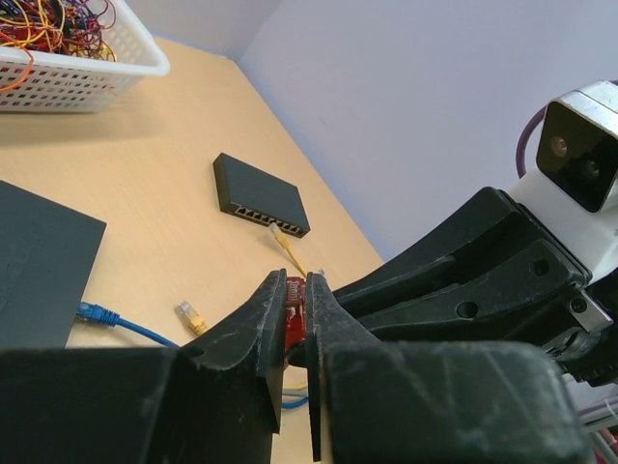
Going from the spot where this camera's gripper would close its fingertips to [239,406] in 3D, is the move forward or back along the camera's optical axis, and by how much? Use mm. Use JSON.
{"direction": "back", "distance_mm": 96}

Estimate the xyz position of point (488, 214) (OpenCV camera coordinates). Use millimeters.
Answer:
(82, -11, 175)

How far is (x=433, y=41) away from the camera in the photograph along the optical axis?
2.345 feet

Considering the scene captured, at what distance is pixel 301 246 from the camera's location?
2.048ft

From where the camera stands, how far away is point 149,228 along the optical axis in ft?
1.383

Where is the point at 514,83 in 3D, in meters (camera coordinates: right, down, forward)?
(0.362, -0.275, 0.669)

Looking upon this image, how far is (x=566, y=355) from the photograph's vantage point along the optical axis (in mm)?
171

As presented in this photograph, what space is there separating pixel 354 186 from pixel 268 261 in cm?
36.5

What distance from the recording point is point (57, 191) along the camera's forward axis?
36.7cm

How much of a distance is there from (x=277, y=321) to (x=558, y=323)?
0.439 ft

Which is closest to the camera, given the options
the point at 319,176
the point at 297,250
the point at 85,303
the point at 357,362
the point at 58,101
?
the point at 357,362

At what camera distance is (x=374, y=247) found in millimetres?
839

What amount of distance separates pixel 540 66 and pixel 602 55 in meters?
0.085

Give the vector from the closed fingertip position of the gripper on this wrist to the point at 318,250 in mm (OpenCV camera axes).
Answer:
(17, 7, 504)

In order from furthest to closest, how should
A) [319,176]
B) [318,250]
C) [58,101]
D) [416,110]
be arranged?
[319,176] > [416,110] > [318,250] > [58,101]

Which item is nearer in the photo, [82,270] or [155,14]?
[82,270]

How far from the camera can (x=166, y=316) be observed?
37.4cm

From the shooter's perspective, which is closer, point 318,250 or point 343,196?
point 318,250

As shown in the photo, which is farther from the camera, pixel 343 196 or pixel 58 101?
pixel 343 196

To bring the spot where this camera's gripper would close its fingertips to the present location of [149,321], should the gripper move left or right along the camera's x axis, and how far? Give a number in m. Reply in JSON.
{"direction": "left", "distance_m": 0.149}

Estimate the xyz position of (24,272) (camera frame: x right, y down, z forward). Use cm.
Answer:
(-21.6, 2.6, 28.1)

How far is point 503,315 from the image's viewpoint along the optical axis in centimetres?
15.5

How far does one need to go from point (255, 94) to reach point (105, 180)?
0.522 m

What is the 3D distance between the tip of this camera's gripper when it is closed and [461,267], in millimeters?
81

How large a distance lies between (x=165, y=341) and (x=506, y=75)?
700 mm

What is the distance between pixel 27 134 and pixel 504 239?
44.4cm

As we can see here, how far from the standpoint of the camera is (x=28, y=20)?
33.4 centimetres
